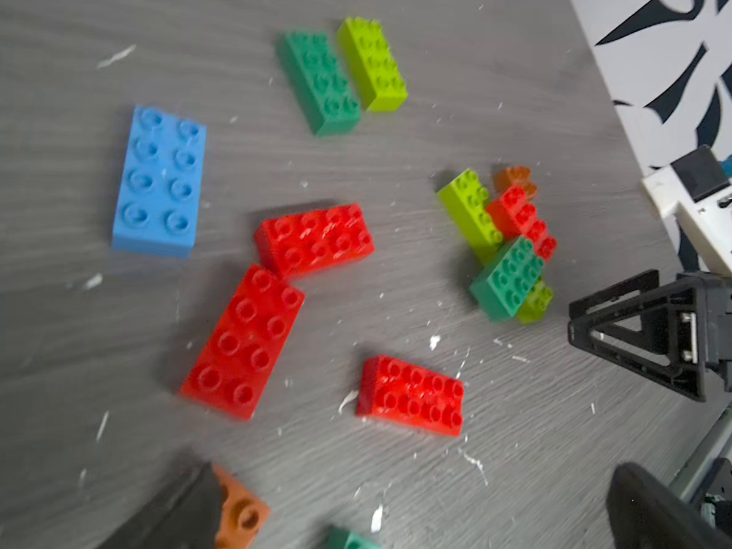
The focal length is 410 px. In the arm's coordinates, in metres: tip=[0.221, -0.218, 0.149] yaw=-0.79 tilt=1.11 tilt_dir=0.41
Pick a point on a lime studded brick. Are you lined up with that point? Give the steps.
Lime studded brick: pixel (381, 85)
Where the gripper would land if lowered straight down: (254, 497)
Error right in the image ≈ 0.043 m
Error up in the image ≈ 0.254 m
Image right, in the arm's axes = (cos(yaw), sin(yaw)) = (cos(-0.79), sin(-0.79)) = (0.704, -0.710)
Image up, in the arm's axes = (-sin(yaw), cos(yaw)) = (0.710, 0.704)
Move = error right × image right + error up × image up = 0.043 × (0.704, -0.710) + 0.254 × (0.710, 0.704) = (0.211, 0.148) m
New position = tip + move = (0.221, -0.218) + (0.211, 0.148) = (0.432, -0.070) m
Length of the move = √(0.211² + 0.148²) = 0.258 m
Lined up (within 0.02 m)? 0.258 ≥ 0.02, so no
